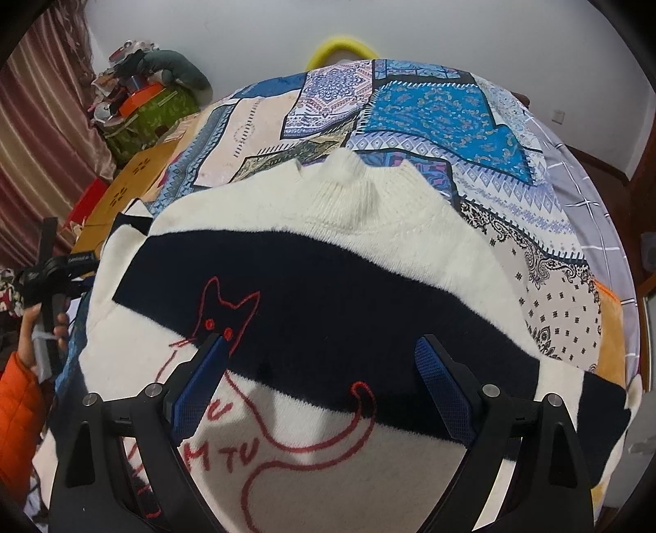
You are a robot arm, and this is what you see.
Of the point at (296, 124) and the point at (311, 284), nearest the camera position is the point at (311, 284).
Seen from the camera, the point at (533, 279) lies at a depth of 18 cm.
Depth comparison of the point at (356, 72) and the point at (427, 241): the farther is the point at (356, 72).
Between the point at (352, 433) and the point at (329, 291), the one that comes first in depth is the point at (352, 433).
